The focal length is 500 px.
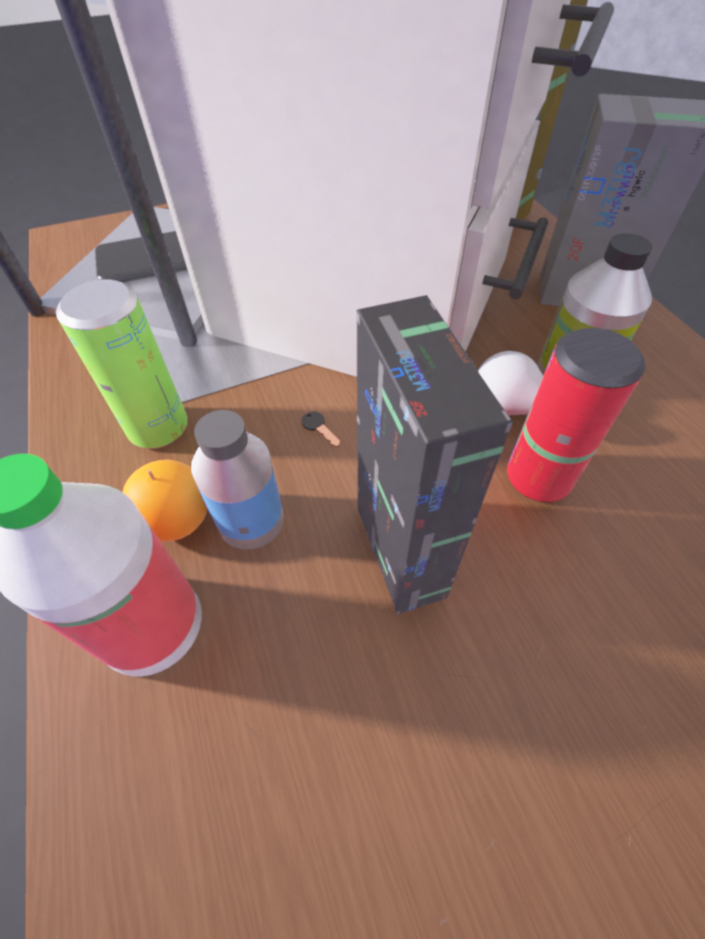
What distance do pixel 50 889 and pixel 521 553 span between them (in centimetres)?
34.4

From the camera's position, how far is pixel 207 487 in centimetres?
31.7

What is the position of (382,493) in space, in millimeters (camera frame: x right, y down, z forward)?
(18, 14, 294)

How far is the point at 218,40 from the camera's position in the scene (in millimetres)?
306

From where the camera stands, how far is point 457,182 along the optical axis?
31.4 centimetres

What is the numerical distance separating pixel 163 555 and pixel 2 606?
0.939 meters

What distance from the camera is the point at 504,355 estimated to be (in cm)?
42.3

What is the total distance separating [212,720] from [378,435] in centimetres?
20.5

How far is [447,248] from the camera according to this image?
34.9 centimetres

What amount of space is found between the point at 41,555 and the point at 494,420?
201 millimetres

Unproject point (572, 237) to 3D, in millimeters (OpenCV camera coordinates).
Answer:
(213, -225, 485)

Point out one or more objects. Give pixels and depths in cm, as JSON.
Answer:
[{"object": "box", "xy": [626, 182], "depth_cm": 43.9}]

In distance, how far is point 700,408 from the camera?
45.6 cm

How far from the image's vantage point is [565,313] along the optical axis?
420 mm

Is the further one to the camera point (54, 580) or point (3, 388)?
point (3, 388)

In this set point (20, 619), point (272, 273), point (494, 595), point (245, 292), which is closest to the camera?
point (494, 595)

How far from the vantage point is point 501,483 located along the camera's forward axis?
0.410 m

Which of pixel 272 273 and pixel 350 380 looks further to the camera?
pixel 350 380
